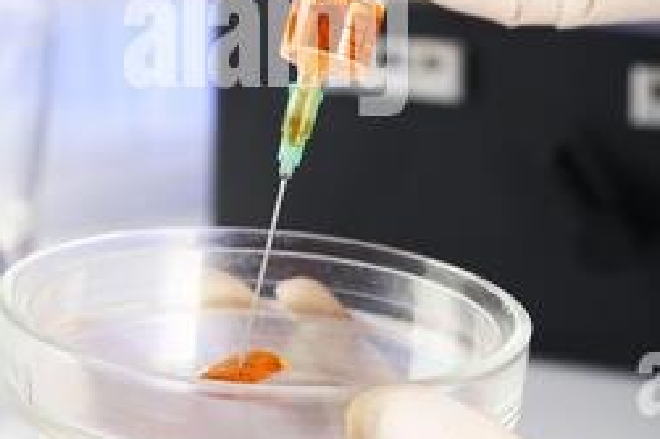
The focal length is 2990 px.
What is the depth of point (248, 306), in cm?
55.4
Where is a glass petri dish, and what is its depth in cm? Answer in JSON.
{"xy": [195, 314], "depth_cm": 55.4}
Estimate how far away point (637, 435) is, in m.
0.717
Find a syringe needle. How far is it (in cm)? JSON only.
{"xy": [264, 269], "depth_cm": 55.1}
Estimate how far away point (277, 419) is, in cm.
47.6
